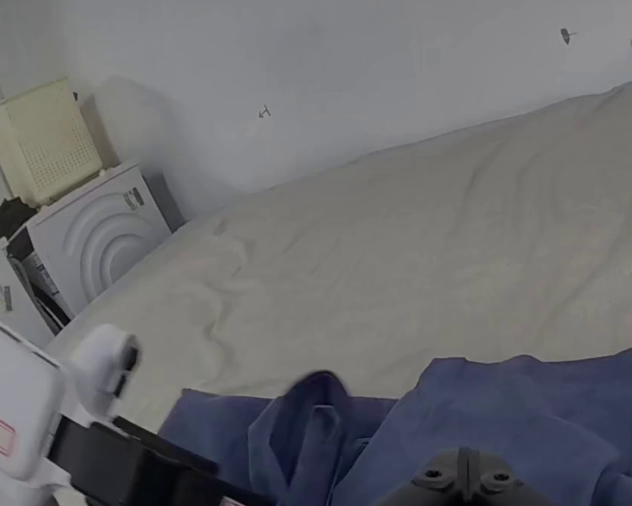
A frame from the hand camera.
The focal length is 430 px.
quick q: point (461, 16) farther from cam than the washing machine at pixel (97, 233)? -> No.
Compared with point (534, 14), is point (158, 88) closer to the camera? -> No.
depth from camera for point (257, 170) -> 156 centimetres.
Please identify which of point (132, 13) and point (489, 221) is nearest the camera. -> Point (489, 221).
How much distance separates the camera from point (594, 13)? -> 82 centimetres.
